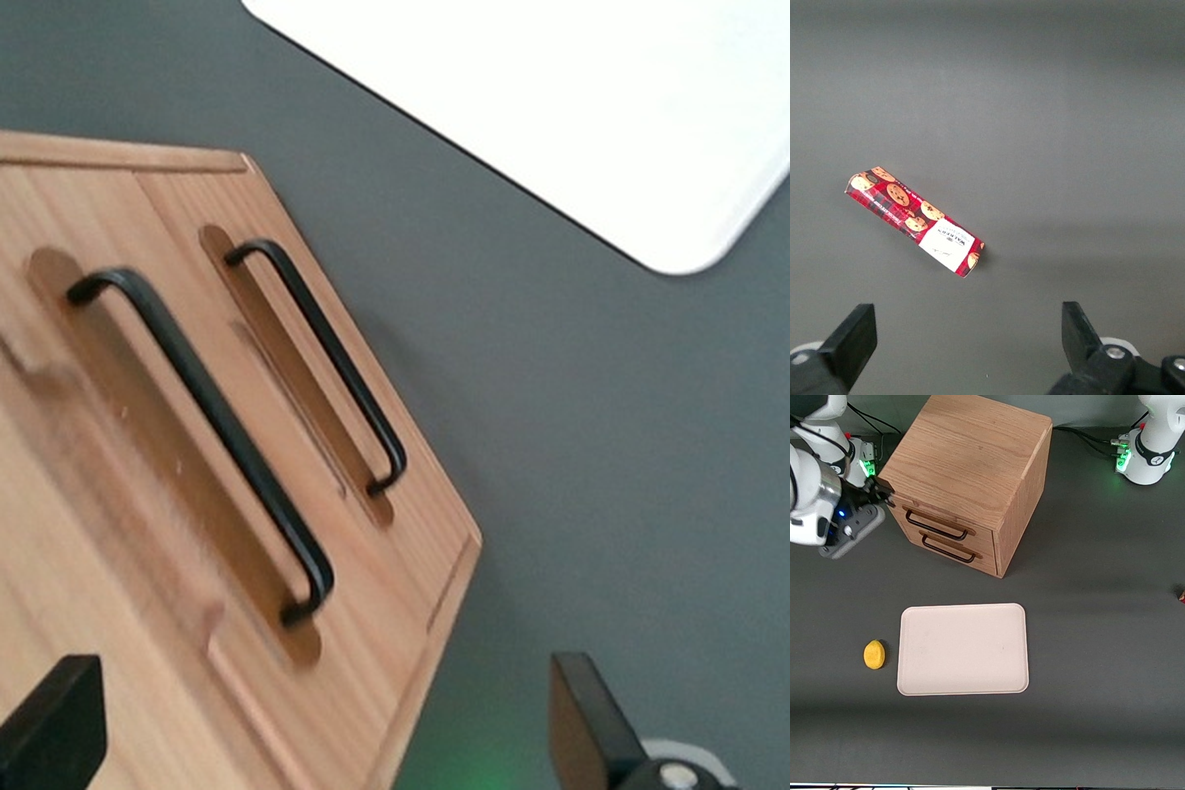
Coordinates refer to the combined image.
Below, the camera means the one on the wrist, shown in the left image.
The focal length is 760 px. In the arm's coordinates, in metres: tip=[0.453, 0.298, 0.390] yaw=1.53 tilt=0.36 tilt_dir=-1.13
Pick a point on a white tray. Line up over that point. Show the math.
White tray: at (614, 75)
Going straight down, the gripper lands at: (540, 321)
Error right in the picture: about 0.038 m
Error up in the picture: about 0.157 m
Picture right, in the arm's axes = (cos(yaw), sin(yaw)) = (cos(1.53), sin(1.53)) = (0.041, 0.999)
Picture up, in the arm's axes = (-sin(yaw), cos(yaw)) = (-0.999, 0.041)
Move = error right * picture right + error up * picture up = 0.038 * (0.041, 0.999) + 0.157 * (-0.999, 0.041) = (-0.155, 0.044) m
Target = tip + move = (0.453, 0.298) + (-0.155, 0.044) = (0.298, 0.342) m
Distance to move = sqrt((-0.155)^2 + 0.044^2) = 0.161 m
Lined up before moving (within 0.02 m)? 0.161 >= 0.02, so no
